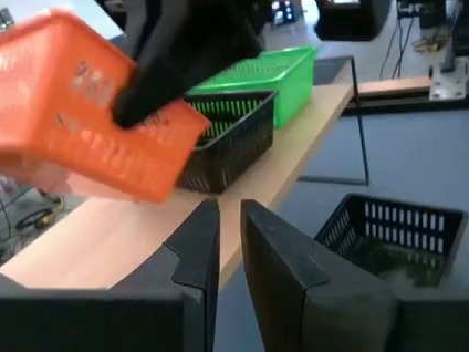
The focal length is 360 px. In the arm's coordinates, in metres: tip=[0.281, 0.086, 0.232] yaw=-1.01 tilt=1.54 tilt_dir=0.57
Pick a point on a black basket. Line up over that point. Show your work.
Black basket: at (225, 135)
Going straight down, the gripper lands: below the image
Gap right in the image ≈ 0.003 m
Gap up in the image ≈ 0.176 m
Image right, in the arm's axes = (cos(yaw), sin(yaw)) = (cos(-1.01), sin(-1.01)) = (0.532, -0.847)
Image up, in the arm's axes = (-sin(yaw), cos(yaw)) = (0.847, 0.532)
Move = gap right × image right + gap up × image up = 0.003 × (0.532, -0.847) + 0.176 × (0.847, 0.532) = (0.151, 0.091) m
Goal = tip + move = (0.281, 0.086) + (0.151, 0.091) = (0.432, 0.177) m
Length of the move = √(0.151² + 0.091²) = 0.176 m
Lined up to begin with (within 0.02 m)? 0.176 ≥ 0.02, so no
